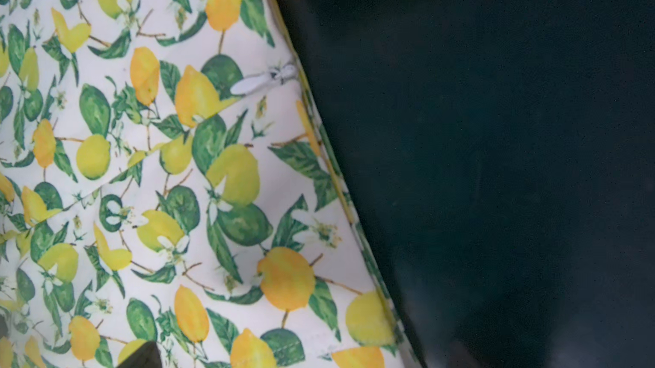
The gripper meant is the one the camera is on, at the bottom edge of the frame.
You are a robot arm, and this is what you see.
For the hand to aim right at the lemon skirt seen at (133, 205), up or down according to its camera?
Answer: up
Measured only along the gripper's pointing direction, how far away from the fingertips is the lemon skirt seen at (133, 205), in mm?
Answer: 67 mm
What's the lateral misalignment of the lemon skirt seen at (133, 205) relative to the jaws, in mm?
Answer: left 83 mm
